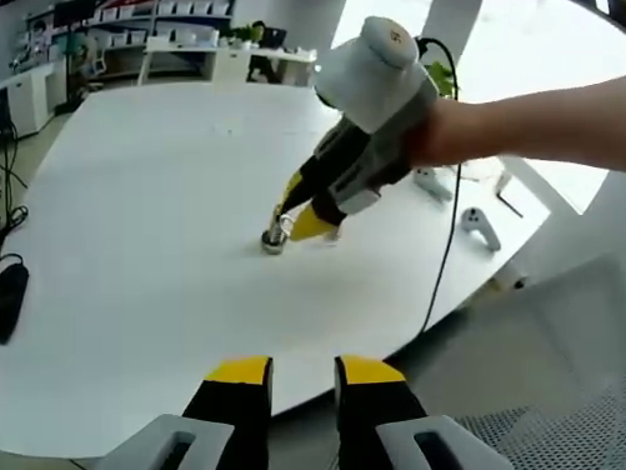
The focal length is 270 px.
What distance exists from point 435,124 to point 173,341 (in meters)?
0.309

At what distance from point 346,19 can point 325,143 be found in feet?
14.601

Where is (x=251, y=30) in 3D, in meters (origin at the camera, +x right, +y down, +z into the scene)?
(-0.686, -2.428, 2.394)

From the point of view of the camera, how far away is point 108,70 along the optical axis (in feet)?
9.433

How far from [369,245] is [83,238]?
44.1 centimetres

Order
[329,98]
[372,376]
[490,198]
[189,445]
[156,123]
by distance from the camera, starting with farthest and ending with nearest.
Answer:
[490,198] > [156,123] > [329,98] > [372,376] > [189,445]

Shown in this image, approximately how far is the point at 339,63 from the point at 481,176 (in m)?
1.151

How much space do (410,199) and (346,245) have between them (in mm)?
273

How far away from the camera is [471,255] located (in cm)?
50.1

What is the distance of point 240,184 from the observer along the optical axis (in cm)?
45.0

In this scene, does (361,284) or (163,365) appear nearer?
(163,365)

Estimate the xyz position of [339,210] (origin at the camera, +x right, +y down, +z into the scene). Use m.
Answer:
(0.022, -0.020, 0.219)

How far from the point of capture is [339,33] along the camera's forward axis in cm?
334.8

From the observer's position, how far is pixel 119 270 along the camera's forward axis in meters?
0.260

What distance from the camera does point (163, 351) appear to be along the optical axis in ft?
0.707

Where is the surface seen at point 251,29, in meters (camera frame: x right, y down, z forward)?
(-0.686, -2.444, 2.385)

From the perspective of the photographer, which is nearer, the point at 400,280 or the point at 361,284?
the point at 361,284

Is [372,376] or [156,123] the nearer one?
[372,376]

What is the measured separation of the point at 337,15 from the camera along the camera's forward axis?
3.210m

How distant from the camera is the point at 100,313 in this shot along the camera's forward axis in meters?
0.214

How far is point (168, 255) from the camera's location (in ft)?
0.987

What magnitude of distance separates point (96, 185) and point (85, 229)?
116 millimetres

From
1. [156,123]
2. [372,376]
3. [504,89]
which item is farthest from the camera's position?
[504,89]
